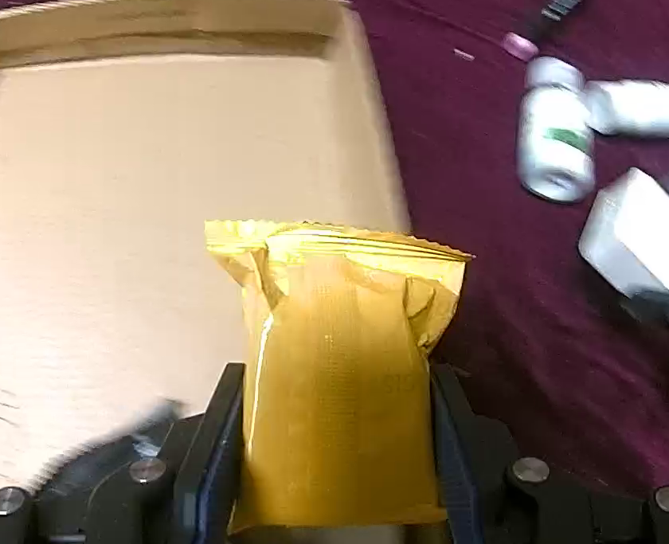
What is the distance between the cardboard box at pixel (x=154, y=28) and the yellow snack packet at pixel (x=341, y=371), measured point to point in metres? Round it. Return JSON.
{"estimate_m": 0.19}
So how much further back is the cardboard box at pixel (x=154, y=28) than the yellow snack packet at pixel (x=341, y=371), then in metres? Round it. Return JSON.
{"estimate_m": 0.10}
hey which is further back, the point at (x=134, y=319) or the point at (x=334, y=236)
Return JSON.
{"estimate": "point at (x=134, y=319)"}
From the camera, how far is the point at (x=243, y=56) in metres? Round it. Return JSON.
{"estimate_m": 0.23}
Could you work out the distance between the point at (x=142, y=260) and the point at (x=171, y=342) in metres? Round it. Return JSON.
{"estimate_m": 0.04}
